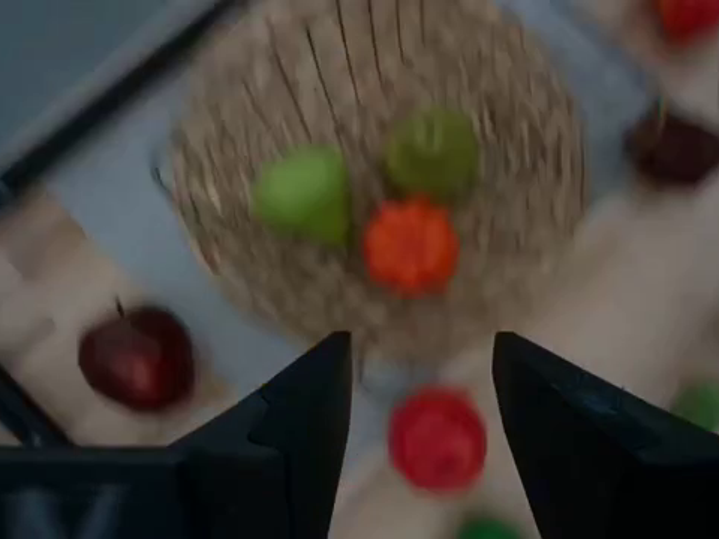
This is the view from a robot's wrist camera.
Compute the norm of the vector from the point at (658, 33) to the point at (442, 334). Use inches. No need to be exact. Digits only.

15

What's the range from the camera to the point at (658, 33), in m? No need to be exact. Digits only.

0.47

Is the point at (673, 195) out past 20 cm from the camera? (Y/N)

Y

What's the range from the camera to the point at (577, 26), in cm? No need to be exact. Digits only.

47

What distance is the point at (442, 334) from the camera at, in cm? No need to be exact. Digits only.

42

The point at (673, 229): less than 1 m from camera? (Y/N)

Y

